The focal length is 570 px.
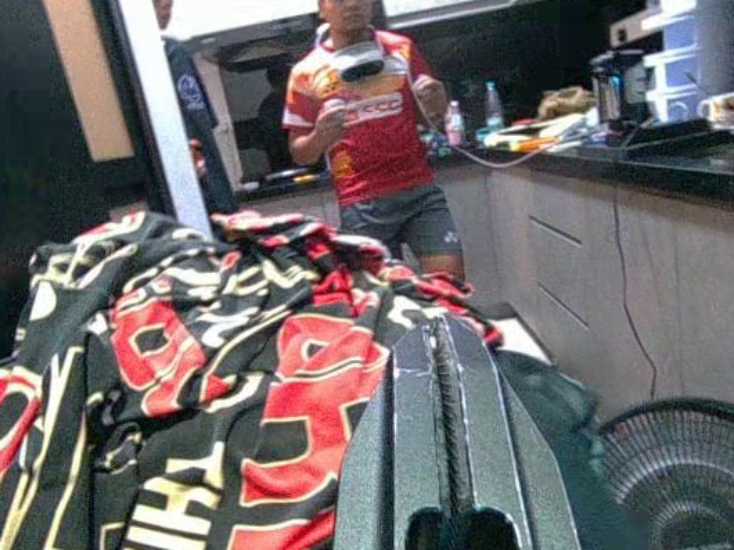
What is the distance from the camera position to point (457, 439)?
0.077 meters

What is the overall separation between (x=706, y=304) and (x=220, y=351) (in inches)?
35.46

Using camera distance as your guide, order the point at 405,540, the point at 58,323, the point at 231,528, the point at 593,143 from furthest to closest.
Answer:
the point at 593,143 > the point at 58,323 > the point at 231,528 > the point at 405,540

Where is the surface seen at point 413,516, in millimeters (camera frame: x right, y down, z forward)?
(6, 29, 68)

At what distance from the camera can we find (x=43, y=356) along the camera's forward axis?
0.268m

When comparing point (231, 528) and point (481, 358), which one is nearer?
point (481, 358)

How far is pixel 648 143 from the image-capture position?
1.168 metres

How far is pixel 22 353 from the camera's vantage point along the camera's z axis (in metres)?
0.272

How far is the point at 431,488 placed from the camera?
70 millimetres

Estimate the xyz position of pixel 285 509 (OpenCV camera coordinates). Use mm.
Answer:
(-28, 80, 193)

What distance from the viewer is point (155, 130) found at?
1233 millimetres

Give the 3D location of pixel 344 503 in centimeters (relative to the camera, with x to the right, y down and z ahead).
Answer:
(-0.3, 2.9, 7.3)

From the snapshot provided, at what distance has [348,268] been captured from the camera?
1.121ft

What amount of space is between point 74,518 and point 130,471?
2.4 cm

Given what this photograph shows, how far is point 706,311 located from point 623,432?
0.372 m

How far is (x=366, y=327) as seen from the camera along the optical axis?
10.27 inches

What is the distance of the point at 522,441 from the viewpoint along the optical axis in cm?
7.6

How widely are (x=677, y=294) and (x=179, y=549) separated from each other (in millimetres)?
1025

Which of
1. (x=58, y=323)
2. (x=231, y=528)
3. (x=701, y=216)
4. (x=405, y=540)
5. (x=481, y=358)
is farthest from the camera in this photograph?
(x=701, y=216)

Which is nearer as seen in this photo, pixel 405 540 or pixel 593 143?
pixel 405 540

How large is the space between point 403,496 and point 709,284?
0.989m

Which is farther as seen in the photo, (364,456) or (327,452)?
(327,452)

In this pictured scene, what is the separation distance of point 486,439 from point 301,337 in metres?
0.195
